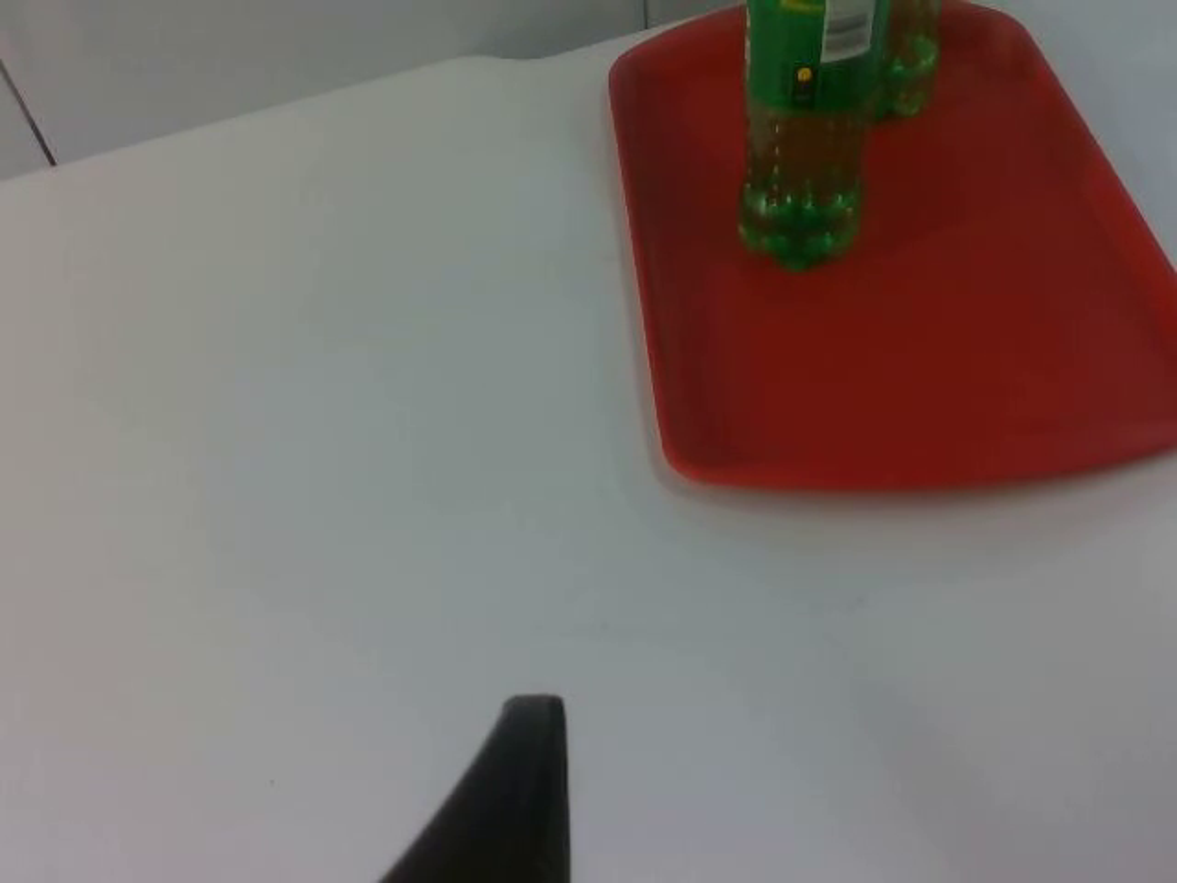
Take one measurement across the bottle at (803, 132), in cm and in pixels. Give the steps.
Physical size ≈ 5.4 cm
Edge pixels: (748, 131), (864, 135)
Size in the image = √((864 - 748)² + (135 - 131)²) = 116 px
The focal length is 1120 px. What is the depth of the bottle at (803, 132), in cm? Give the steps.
Distance = focal length × physical size / size in the image = 1120 × 5.4 / 116 = 52.1 cm
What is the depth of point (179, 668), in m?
0.46
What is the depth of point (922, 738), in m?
0.42
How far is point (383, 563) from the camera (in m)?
0.48
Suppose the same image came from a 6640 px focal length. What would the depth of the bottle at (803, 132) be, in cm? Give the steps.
Distance = focal length × physical size / size in the image = 6640 × 5.4 / 116 = 309.1 cm
